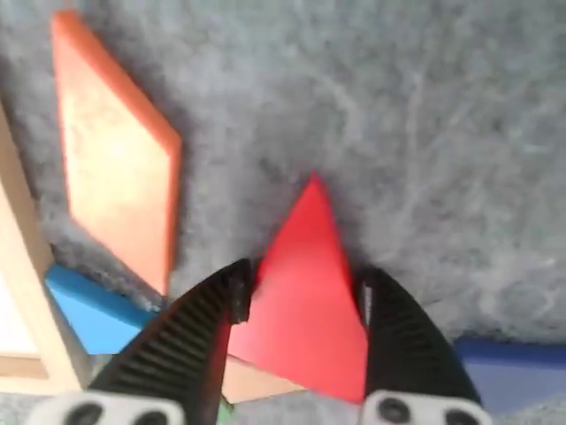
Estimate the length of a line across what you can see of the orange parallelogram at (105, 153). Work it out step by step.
Physical size ≈ 2.9 cm
Edge pixels: (64, 158), (180, 146)
Size in the image = √((180 − 64)² + (158 − 146)²) = 117 px
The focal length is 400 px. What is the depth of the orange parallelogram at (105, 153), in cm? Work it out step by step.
Depth = focal length × physical size ÷ size in the image = 400 × 2.9 ÷ 117 = 9.9 cm
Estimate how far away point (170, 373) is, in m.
0.083
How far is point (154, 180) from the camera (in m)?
0.099
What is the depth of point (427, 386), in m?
0.080
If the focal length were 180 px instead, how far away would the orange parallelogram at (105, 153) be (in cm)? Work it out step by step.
Depth = focal length × physical size ÷ size in the image = 180 × 2.9 ÷ 117 = 4.5 cm
